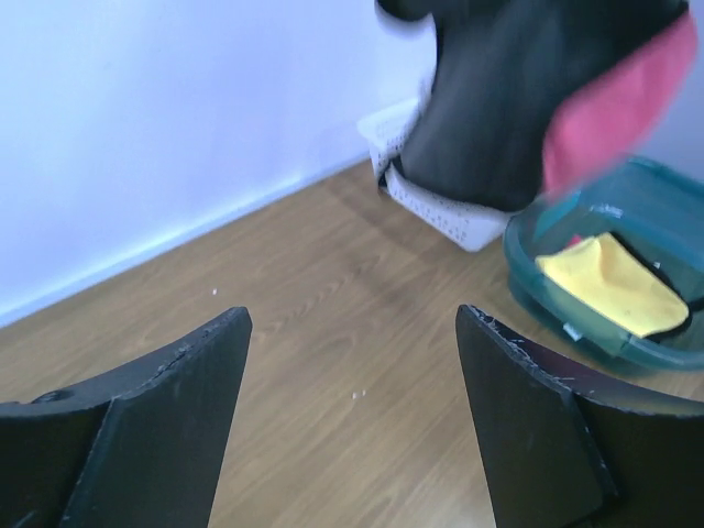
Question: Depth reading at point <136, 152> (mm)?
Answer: approximately 470 millimetres

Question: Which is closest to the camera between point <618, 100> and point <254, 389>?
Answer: point <618, 100>

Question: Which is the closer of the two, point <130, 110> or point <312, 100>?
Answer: point <130, 110>

